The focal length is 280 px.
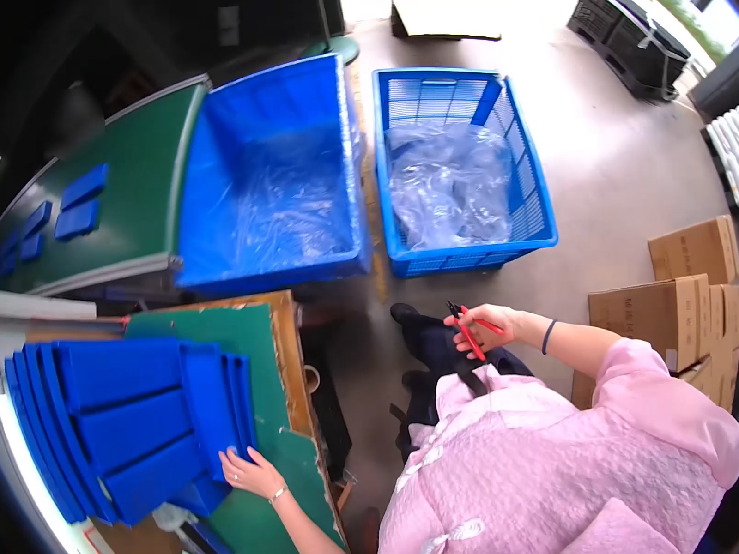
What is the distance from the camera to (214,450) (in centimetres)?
43.3

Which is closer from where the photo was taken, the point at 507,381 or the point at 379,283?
the point at 507,381

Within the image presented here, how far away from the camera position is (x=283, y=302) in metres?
0.550

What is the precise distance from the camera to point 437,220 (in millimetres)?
1077

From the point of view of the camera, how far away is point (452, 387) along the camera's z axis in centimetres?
42.8

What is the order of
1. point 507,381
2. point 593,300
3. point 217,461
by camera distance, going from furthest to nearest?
point 593,300 → point 217,461 → point 507,381

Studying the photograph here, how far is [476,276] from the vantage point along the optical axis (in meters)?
1.231

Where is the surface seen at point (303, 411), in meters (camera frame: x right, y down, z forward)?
(-0.138, 0.269, 0.515)

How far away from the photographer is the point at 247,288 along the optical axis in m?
0.923

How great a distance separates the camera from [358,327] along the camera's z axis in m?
1.258

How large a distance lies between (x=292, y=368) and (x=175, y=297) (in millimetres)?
1108

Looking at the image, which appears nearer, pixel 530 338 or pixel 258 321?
pixel 530 338

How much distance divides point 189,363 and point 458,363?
515mm

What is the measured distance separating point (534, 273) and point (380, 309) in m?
0.770

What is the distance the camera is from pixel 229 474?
14.92 inches

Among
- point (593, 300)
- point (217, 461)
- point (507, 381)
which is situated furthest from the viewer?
point (593, 300)

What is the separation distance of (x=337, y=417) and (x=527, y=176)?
50.14 inches

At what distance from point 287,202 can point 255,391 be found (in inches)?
28.31

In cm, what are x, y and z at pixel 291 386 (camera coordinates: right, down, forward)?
(-16.0, 21.8, 52.6)

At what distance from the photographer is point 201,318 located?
1.799 ft

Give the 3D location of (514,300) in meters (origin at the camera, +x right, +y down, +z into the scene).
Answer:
(0.685, 0.111, 1.216)

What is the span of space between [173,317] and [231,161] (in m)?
0.652

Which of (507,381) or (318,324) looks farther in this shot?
(318,324)
